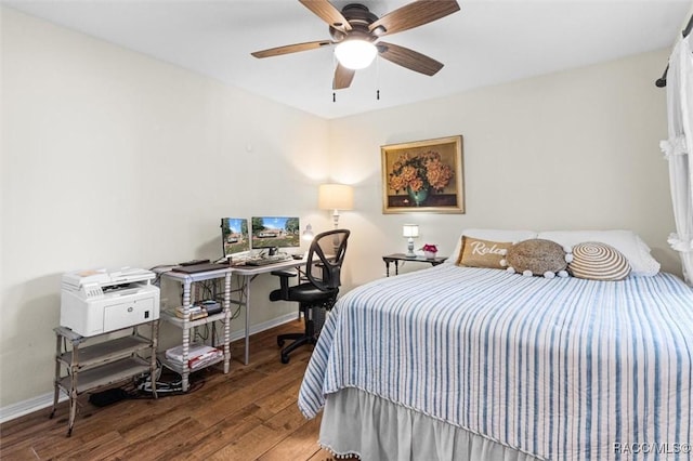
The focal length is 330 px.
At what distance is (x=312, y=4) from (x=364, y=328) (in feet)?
5.18

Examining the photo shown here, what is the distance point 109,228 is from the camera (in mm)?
2393

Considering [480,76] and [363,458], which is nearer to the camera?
[363,458]

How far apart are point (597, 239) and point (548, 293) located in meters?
1.15

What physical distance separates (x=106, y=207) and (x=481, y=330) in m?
2.56

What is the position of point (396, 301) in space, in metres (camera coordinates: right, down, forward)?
(0.24, 0.34, 1.57)

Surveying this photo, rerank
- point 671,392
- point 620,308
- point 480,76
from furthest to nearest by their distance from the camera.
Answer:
point 480,76 > point 620,308 > point 671,392

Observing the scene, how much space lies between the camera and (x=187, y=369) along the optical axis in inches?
90.1

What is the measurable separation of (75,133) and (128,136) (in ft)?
1.05

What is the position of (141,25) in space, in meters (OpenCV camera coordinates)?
(-1.35, -1.35, 2.18)

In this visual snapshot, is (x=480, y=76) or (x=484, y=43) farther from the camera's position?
(x=480, y=76)

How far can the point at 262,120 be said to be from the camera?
351 centimetres

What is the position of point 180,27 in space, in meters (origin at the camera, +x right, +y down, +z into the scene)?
(-1.11, -1.35, 2.21)

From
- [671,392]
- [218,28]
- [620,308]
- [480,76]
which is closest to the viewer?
[671,392]

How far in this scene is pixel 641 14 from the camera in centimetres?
209

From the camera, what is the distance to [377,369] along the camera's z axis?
1.54m

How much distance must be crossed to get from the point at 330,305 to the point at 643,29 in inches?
122

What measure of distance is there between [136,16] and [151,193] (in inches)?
47.3

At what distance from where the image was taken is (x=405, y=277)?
2.11 metres

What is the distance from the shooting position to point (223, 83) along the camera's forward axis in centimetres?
312

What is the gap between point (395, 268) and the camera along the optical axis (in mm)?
3828

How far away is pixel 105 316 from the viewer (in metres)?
1.92

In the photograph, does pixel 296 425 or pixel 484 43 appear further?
pixel 484 43
